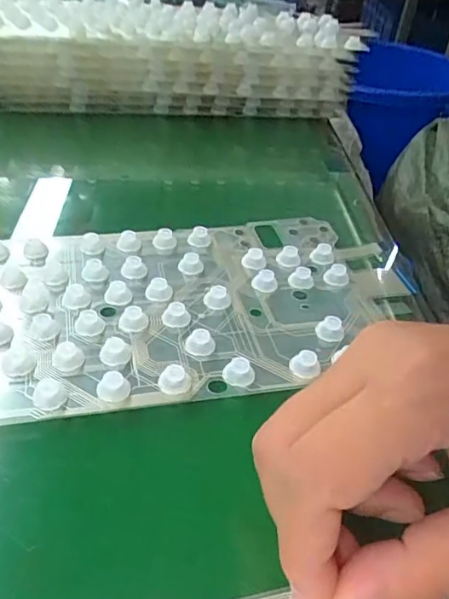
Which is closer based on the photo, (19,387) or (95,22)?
(19,387)

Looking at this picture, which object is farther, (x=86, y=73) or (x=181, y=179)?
(x=181, y=179)

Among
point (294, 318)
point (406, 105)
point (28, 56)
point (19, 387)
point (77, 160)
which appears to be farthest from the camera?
point (406, 105)

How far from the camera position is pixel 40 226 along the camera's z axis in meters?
0.479

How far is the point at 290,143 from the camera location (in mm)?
458

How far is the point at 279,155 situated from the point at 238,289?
248mm

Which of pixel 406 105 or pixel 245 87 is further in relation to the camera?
pixel 406 105

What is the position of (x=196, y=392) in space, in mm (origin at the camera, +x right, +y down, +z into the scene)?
(-11, 37, 195)

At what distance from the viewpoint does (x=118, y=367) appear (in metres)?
0.202

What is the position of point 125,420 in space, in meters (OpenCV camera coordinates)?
(-0.037, 0.045, 0.183)

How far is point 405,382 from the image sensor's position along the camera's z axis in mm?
119

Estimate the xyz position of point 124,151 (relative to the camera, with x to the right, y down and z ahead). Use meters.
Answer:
(-0.085, -0.123, 0.438)

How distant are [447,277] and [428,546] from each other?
78.7 centimetres

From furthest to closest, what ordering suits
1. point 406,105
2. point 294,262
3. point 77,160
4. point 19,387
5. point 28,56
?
point 406,105 → point 77,160 → point 28,56 → point 294,262 → point 19,387

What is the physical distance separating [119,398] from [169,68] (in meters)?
0.305

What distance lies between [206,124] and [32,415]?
32.7cm

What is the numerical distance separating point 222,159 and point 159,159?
0.180 feet

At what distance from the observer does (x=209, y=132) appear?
0.440m

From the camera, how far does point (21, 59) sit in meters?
0.384

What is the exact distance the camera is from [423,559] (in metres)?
0.120

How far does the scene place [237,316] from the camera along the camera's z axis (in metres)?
0.233

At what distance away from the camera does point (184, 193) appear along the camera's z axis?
0.468 meters

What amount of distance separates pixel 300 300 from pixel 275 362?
4.7cm
